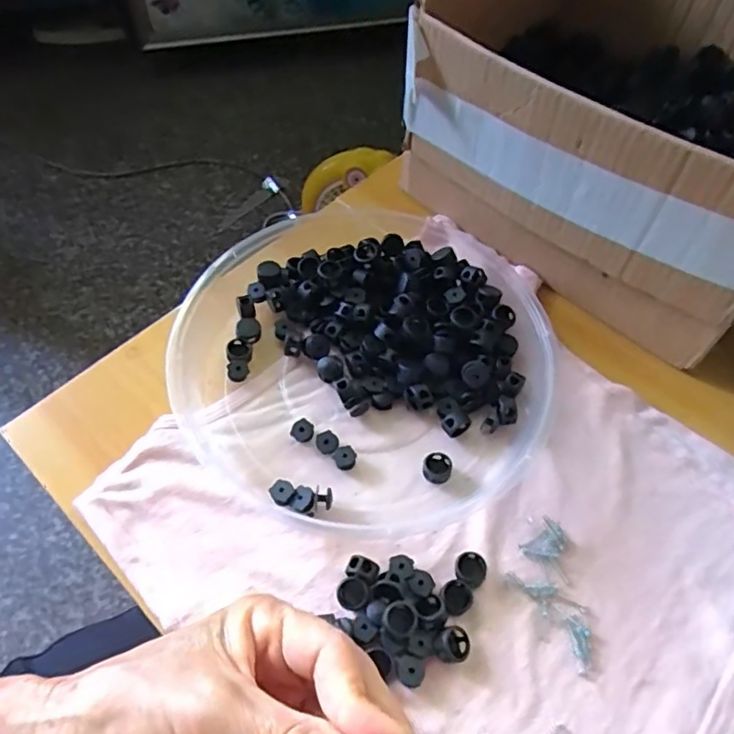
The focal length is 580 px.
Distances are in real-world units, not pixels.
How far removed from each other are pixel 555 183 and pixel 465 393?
0.466ft

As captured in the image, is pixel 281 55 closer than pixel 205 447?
No

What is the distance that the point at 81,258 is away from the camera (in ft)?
3.65

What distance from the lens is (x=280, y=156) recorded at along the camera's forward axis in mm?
1272

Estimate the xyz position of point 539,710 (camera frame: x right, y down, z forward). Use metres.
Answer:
(0.086, 0.171, 0.290)

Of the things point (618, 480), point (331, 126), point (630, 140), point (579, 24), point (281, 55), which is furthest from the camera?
point (281, 55)

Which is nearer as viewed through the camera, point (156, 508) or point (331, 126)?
point (156, 508)

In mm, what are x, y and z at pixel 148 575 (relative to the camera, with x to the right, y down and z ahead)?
(-119, 113, 316)

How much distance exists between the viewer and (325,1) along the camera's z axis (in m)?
1.33

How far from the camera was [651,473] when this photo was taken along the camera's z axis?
0.36 meters

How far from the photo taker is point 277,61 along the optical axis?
139.1 cm

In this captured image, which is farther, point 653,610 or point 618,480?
point 618,480

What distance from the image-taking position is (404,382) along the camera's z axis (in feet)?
1.22

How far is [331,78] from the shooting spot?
1.41 m

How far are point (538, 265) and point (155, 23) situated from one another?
126.1 centimetres

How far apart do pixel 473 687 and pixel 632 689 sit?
82mm

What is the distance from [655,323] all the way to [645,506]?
12.3cm

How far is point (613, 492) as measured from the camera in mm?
351

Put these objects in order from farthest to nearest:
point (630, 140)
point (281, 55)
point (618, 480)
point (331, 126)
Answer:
point (281, 55), point (331, 126), point (618, 480), point (630, 140)

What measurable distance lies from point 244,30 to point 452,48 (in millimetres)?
1199

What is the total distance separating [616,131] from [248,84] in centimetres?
126.8

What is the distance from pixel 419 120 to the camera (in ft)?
1.38

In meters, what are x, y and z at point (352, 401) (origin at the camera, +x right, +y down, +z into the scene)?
(-0.009, 0.022, 0.365)
